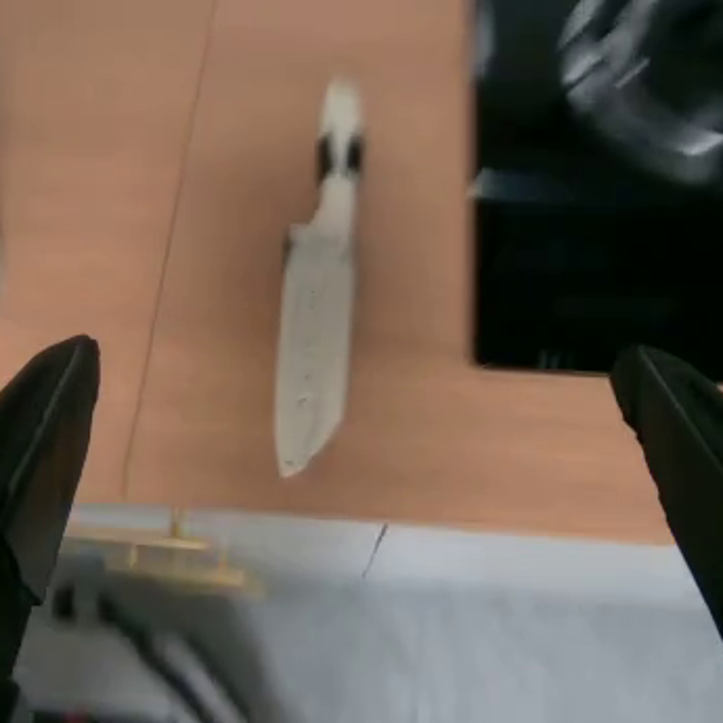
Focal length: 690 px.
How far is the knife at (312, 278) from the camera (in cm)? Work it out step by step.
Actual span: about 4.3 cm
Opposite edges: (283, 276), (353, 281)
Apparent span = sqrt((353 - 283)^2 + (281 - 276)^2) = 70 px
Depth = focal length * actual span / apparent span = 690 * 4.3 / 70 = 42.4 cm
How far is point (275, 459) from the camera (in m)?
0.397
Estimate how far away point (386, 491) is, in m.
0.392
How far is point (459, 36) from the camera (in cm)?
50.8
